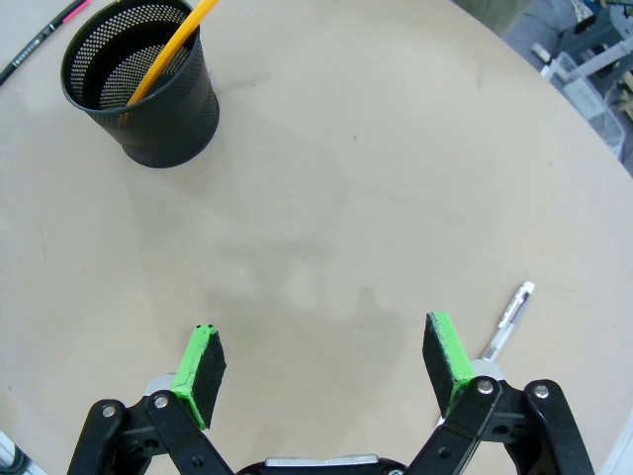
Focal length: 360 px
pixel of the holder: (152,96)
camera depth of the pale grey-white pen near (506,321): 27 centimeters
